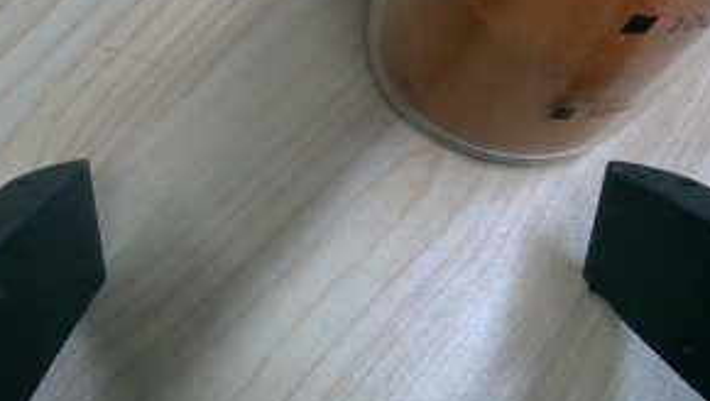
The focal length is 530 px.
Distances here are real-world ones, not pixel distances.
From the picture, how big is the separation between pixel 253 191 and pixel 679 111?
0.105 m

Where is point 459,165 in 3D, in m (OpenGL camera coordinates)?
(0.023, 0.008, -0.124)

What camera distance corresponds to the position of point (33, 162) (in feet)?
0.376

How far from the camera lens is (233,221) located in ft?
0.375

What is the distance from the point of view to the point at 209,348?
4.08 inches

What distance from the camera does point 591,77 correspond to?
0.099 metres

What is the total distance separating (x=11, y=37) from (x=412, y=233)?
0.367ft

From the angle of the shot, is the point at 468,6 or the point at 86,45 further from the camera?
the point at 86,45

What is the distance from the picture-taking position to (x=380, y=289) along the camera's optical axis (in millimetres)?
112

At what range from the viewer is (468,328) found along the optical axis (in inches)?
4.36

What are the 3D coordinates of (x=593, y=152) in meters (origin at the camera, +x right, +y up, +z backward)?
(0.055, 0.011, -0.129)

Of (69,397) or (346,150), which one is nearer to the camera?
(69,397)

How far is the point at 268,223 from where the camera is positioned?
0.377 feet

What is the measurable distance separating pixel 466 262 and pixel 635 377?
1.50 inches

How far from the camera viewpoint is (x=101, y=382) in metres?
0.099

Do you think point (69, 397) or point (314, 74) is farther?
point (314, 74)

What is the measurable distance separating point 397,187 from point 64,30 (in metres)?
0.094

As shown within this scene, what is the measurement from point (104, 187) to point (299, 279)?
0.049m

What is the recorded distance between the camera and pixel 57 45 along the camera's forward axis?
127mm

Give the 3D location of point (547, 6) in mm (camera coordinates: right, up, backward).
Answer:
(31, 31, -87)

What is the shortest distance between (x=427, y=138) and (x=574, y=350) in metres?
0.054
